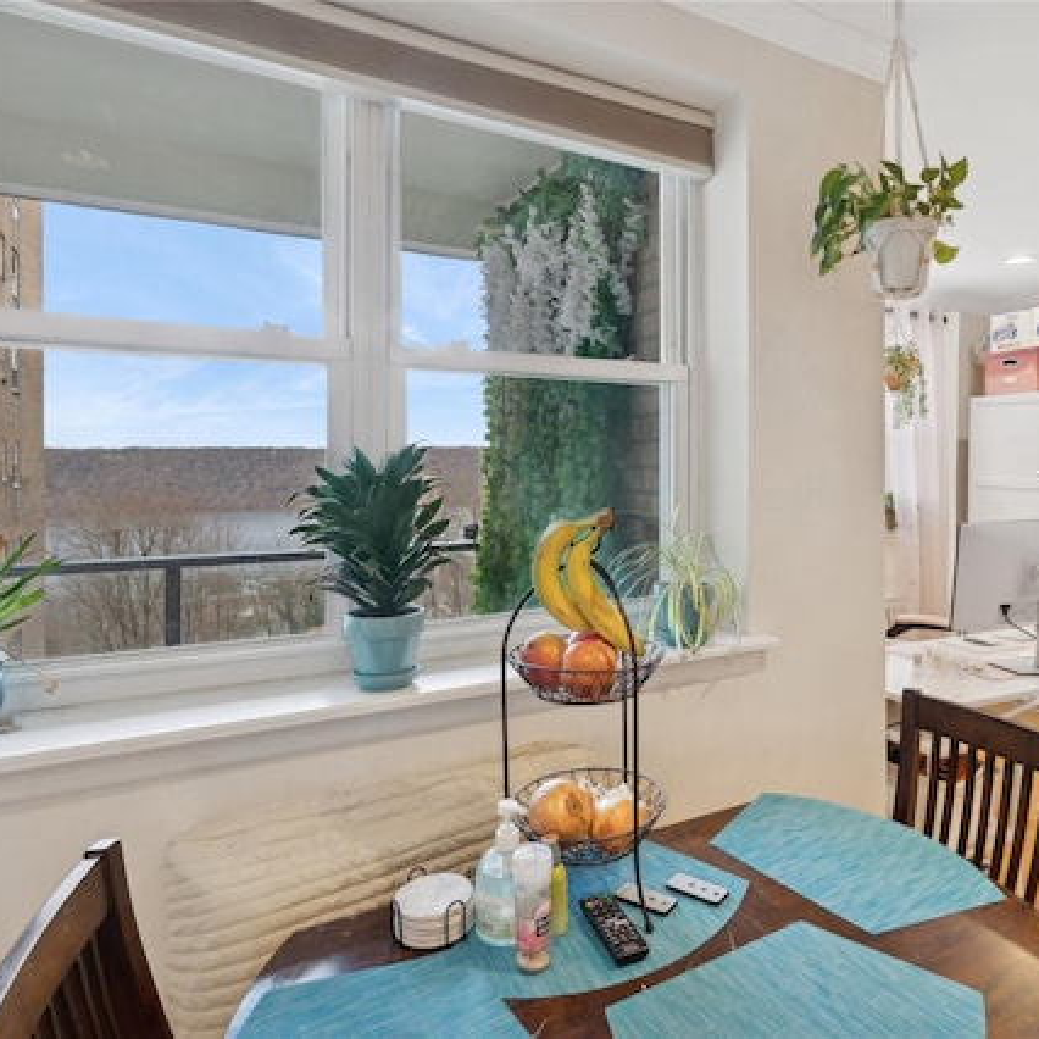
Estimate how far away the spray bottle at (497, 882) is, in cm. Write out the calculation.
Opposite edges: (504, 800), (490, 945)
Physical size across the view ≈ 19.0 cm
Size in the image = √((504 - 490)² + (945 - 800)²) = 146 px
Focal length ≈ 780 px
Depth = focal length × physical size / size in the image = 780 × 19.0 / 146 = 101.5 cm
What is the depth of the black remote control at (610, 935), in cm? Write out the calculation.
Opposite edges: (591, 895), (639, 962)
Physical size across the view ≈ 10.7 cm
Size in the image = √((639 - 591)² + (962 - 895)²) = 82 px
Depth = focal length × physical size / size in the image = 780 × 10.7 / 82 = 101.8 cm
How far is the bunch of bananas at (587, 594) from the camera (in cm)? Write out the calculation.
Opposite edges: (604, 510), (639, 654)
Physical size across the view ≈ 21.8 cm
Size in the image = √((639 - 604)² + (654 - 510)²) = 148 px
Depth = focal length × physical size / size in the image = 780 × 21.8 / 148 = 114.9 cm
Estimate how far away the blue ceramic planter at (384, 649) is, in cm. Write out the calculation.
Opposite edges: (384, 615), (384, 692)
Physical size across the view ≈ 14.3 cm
Size in the image = 692 - 615 = 77 px
Depth = focal length × physical size / size in the image = 780 × 14.3 / 77 = 144.9 cm
